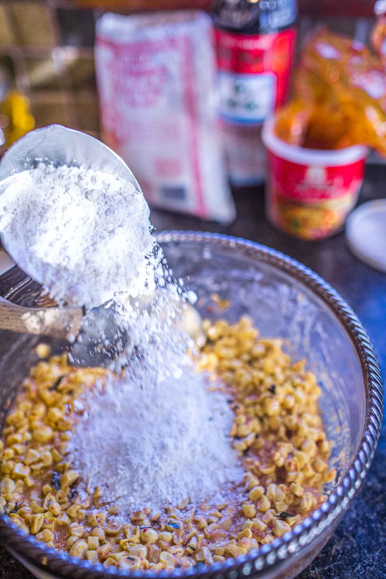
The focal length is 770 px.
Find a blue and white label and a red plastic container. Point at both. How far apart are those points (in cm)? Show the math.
Blue and white label: at (246, 96), depth ≈ 69.1 cm
Red plastic container: at (311, 185), depth ≈ 66.5 cm
Gap in the image plane ≈ 9.9 cm
Depth gap = 69.1 - 66.5 = 2.6 cm
Distance = √(gap in the image plane² + depth gap²) = √(9.9² + 2.6²) = 10.2 cm
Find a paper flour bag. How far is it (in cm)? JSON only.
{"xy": [165, 108], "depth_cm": 68.4}
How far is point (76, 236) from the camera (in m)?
0.488
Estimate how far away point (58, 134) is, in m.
0.501
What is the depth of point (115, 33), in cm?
66.3
